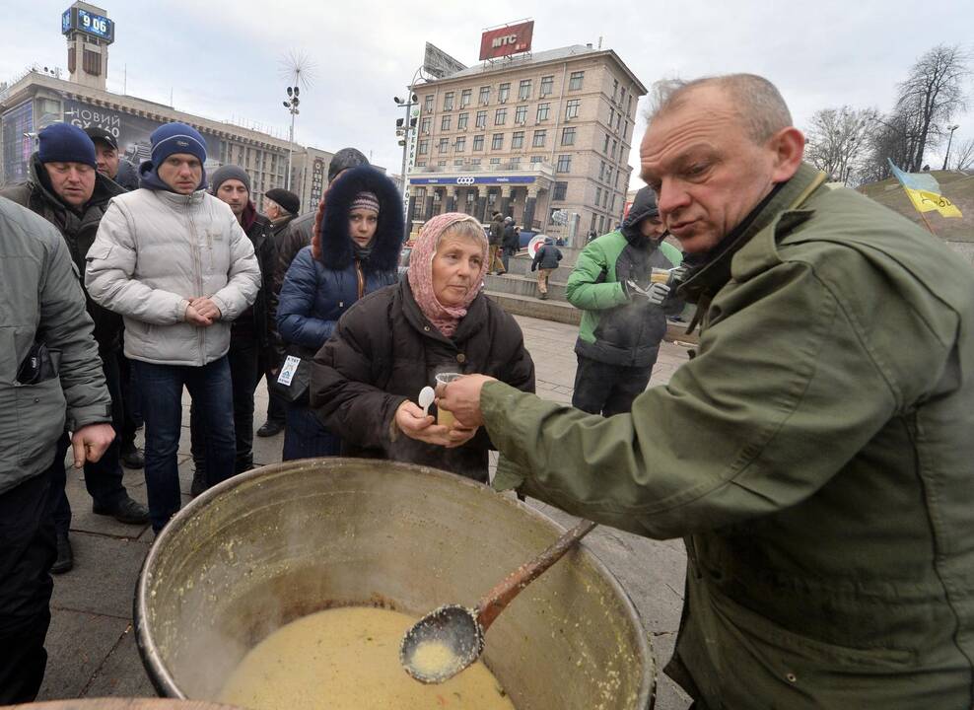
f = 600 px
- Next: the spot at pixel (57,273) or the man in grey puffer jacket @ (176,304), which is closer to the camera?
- The nearer one is the spot at pixel (57,273).
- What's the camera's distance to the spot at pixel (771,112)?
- 4.6 feet or so.
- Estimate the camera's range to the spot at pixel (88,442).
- About 6.7 feet.
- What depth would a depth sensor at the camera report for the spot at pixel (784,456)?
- 3.8 feet.
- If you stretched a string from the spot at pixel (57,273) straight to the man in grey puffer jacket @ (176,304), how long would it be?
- 2.2 feet
